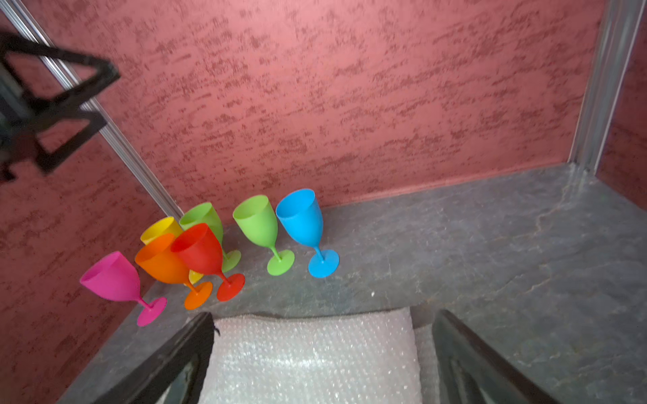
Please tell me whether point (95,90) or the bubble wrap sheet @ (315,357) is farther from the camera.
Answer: the bubble wrap sheet @ (315,357)
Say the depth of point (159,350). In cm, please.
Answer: 7.0 cm
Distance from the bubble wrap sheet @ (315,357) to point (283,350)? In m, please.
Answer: 0.059 m
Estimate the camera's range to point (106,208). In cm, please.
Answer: 67.4 cm
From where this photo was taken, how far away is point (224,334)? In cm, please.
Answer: 39.8 cm
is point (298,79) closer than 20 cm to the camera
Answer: no
